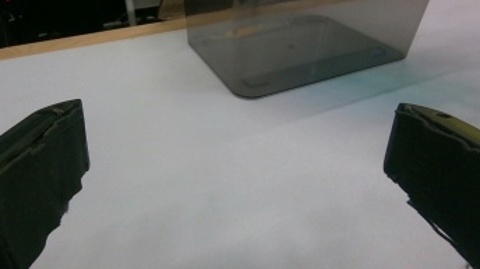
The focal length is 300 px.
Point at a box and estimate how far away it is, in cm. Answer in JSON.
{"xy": [303, 14], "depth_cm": 25.3}
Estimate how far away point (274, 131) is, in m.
0.247
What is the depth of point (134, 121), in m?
0.262
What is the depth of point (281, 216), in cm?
18.3
